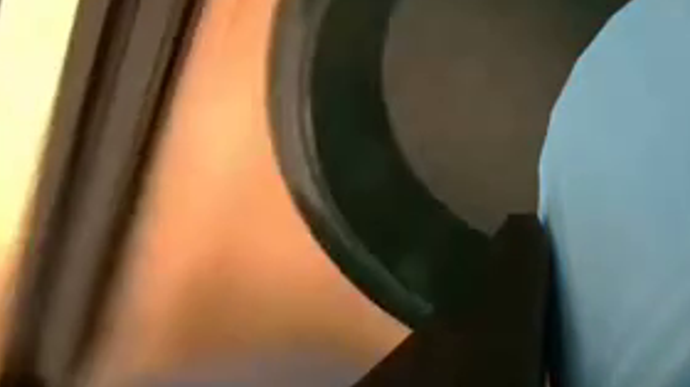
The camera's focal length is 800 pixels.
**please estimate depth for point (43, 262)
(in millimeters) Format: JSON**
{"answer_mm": 221}

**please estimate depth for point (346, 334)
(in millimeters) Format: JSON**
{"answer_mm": 212}

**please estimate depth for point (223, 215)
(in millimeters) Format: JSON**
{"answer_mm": 203}

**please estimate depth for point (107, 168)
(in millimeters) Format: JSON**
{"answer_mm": 202}

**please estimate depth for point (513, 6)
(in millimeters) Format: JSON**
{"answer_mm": 161}

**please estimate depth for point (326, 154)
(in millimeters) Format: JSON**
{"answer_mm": 189}

